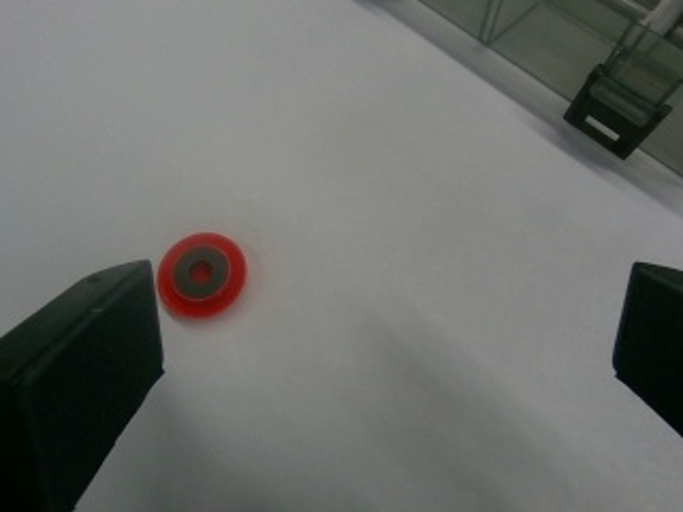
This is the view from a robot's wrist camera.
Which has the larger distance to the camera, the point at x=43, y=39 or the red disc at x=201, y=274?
The point at x=43, y=39.
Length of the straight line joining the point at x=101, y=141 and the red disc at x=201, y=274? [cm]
It's about 7.6 cm.
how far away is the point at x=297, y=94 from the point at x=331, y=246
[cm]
Somewhere around 6.8 cm.
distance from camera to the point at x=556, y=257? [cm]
Somewhere near 15.6 cm.
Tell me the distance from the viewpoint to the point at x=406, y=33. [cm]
Its depth is about 19.6 cm.
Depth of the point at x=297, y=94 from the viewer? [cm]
Roughly 18.6 cm.
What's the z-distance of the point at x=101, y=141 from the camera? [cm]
18.0 cm.
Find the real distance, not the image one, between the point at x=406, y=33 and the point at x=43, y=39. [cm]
Best guess: 15.8 cm.
